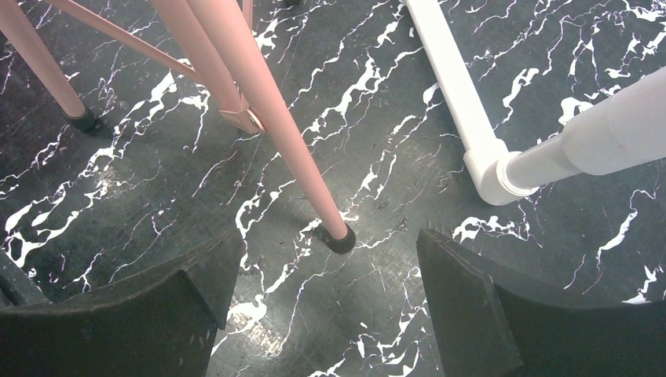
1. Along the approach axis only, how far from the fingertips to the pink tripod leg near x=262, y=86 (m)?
0.029m
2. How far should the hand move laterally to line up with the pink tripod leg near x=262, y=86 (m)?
0.024m to the left
